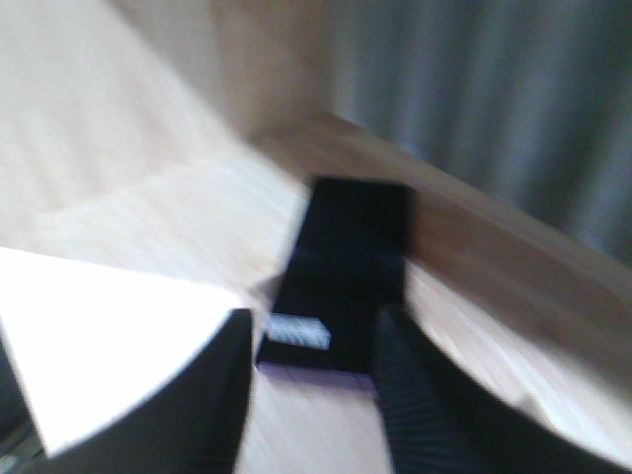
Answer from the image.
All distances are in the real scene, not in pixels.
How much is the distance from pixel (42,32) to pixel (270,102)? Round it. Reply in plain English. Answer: It comes to 19 cm.
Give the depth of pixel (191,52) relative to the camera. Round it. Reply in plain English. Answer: Its depth is about 37 cm.
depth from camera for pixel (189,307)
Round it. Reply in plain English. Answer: Maybe 28 cm.
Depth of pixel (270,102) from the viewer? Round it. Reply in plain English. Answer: It's about 43 cm away.
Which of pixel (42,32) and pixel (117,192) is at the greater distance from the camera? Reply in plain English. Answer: That would be pixel (117,192).
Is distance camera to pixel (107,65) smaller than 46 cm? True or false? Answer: True
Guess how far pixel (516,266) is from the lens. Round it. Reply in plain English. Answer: Depth: 30 cm.
